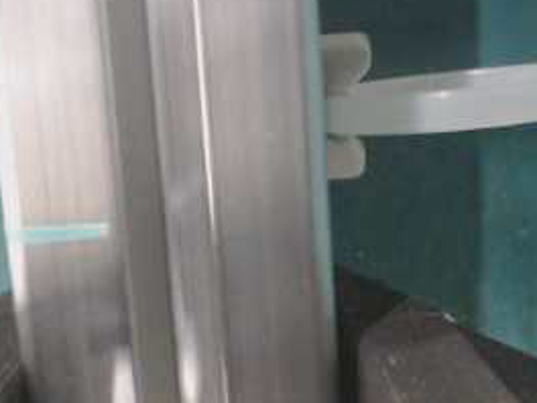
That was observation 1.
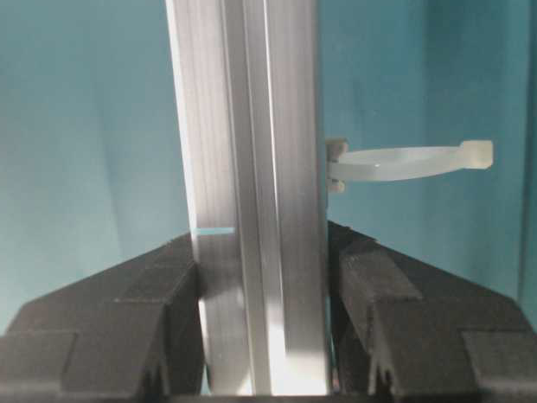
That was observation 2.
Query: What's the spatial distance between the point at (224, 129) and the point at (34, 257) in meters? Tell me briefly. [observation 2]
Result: Around 0.406 m.
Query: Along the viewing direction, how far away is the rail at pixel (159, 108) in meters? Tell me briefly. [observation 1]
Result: Around 0.111 m.
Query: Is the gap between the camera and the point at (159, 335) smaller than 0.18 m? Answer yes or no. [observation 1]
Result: Yes
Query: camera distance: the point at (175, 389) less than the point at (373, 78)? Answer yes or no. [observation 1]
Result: Yes
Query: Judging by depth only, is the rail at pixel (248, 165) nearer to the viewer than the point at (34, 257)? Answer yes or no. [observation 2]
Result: Yes
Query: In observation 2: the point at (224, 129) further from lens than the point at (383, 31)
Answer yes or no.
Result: No
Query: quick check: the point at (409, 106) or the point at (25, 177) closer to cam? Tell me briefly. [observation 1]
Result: Looks like the point at (25, 177).
